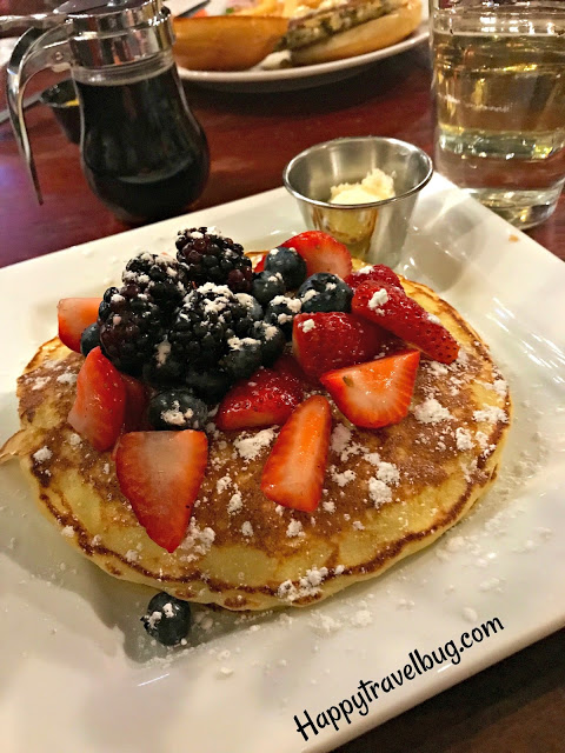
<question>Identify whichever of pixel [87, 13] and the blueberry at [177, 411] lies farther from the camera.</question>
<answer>pixel [87, 13]</answer>
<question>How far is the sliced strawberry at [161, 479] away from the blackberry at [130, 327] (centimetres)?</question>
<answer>4.6</answer>
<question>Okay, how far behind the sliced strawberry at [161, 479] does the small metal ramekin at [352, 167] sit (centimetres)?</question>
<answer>12.3</answer>
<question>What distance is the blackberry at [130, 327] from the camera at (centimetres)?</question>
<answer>25.0</answer>
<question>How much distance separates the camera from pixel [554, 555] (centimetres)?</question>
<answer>23.2</answer>
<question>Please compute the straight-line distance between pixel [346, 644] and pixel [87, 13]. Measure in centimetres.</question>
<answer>24.3</answer>
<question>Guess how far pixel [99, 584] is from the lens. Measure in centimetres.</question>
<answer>25.3</answer>
